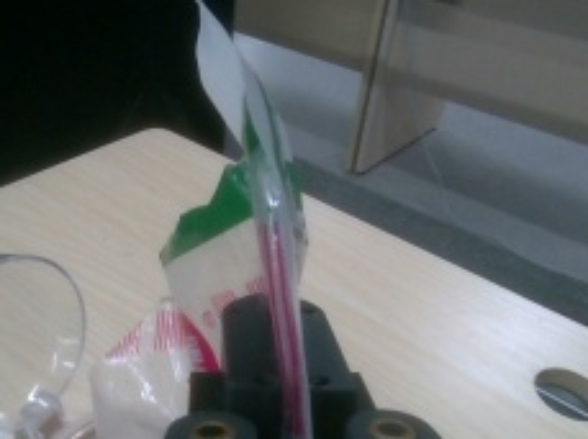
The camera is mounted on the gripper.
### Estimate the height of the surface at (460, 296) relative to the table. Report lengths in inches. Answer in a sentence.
Relative to the table, the height of the surface at (460, 296) is 0 inches.

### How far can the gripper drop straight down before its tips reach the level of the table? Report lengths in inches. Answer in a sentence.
To bring its tips level with the table, the hand must descend 9 inches.

